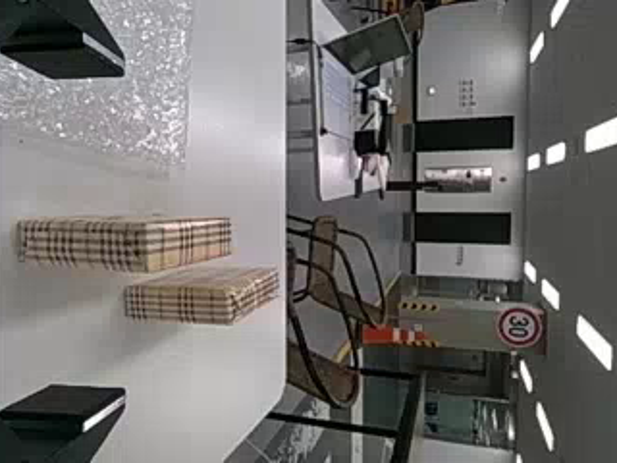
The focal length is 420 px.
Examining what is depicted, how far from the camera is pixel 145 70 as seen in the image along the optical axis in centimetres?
39.1

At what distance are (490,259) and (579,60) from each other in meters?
4.923

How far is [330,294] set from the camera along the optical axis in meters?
2.055

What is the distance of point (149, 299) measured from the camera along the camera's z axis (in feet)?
1.191

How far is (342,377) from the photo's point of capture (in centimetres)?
157.7

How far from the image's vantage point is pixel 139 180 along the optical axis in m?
0.392

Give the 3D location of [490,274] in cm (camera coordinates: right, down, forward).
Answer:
(417.9, 99.7, 939.8)

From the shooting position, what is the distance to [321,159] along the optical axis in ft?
4.053

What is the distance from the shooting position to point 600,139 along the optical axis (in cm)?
466.8

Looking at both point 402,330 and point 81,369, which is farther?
point 402,330

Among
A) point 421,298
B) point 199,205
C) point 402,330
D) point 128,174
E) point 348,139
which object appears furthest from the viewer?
point 421,298

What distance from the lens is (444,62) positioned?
9196mm

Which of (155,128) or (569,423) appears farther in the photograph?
(569,423)

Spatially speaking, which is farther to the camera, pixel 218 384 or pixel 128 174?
pixel 218 384

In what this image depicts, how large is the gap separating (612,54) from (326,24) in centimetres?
470.8

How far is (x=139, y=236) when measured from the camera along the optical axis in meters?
0.252

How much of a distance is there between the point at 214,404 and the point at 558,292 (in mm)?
7013

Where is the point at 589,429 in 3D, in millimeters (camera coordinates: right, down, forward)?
(3335, 2356, 4791)

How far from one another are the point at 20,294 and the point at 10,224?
0.047m

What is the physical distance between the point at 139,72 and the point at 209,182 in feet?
0.491

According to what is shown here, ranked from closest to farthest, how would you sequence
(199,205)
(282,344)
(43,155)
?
(43,155) → (199,205) → (282,344)

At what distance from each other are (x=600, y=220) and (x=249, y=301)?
540.7 centimetres

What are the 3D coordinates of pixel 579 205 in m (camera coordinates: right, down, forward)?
(3.614, -0.347, 5.385)
